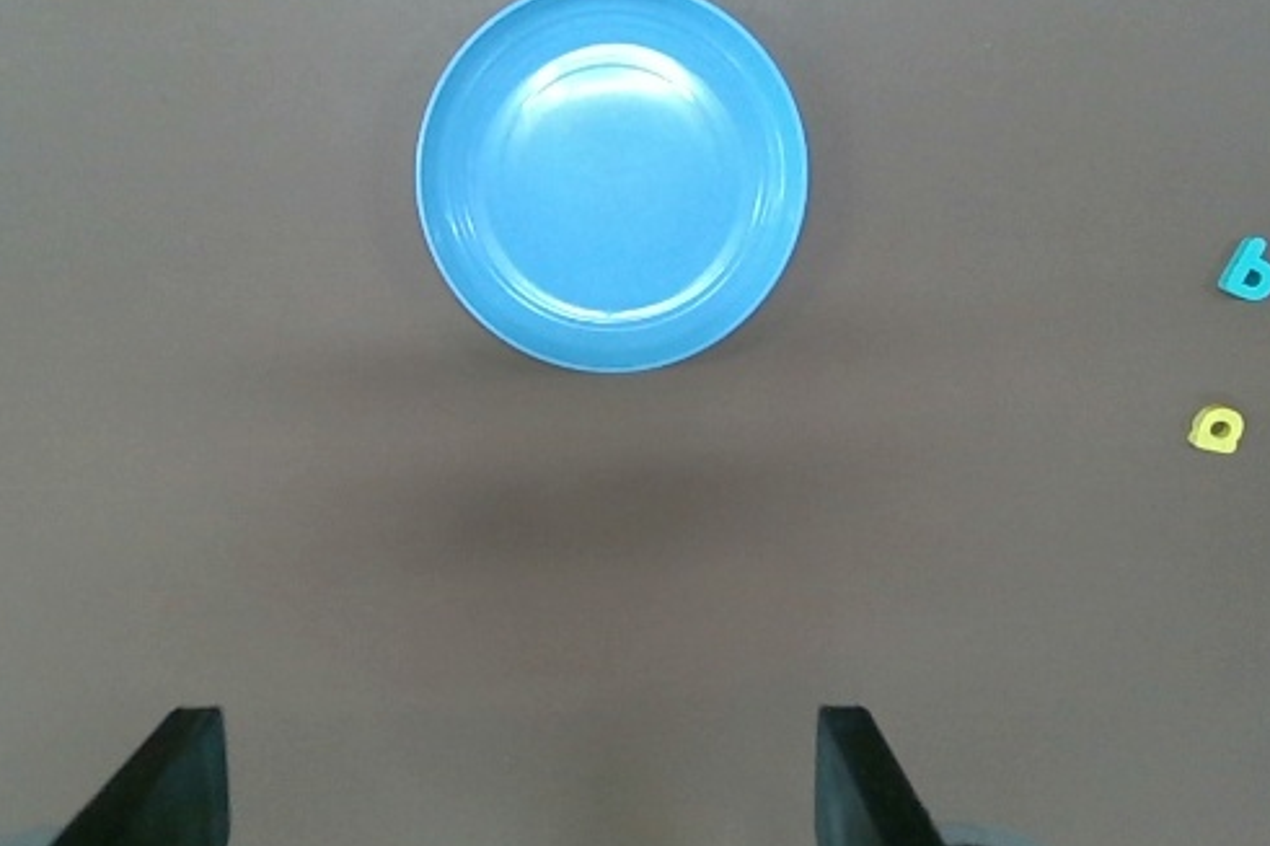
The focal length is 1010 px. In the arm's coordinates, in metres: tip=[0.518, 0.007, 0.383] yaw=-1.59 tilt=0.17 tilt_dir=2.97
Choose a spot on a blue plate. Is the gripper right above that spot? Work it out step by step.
Blue plate: pixel (611, 143)
Spot straight below the gripper: (585, 284)
Error right in the image ≈ 0.015 m
Error up in the image ≈ 0.073 m
Image right, in the arm's axes = (cos(yaw), sin(yaw)) = (cos(-1.59), sin(-1.59)) = (-0.019, -1.000)
Image up, in the arm's axes = (-sin(yaw), cos(yaw)) = (1.000, -0.019)
Move = error right × image right + error up × image up = 0.015 × (-0.019, -1.000) + 0.073 × (1.000, -0.019) = (0.073, -0.016) m
Target = tip + move = (0.518, 0.007) + (0.073, -0.016) = (0.591, -0.009) m
Distance to move = √(0.073² + (-0.016)²) = 0.075 m
Lined up (within 0.02 m)? 0.075 ≥ 0.02, so no
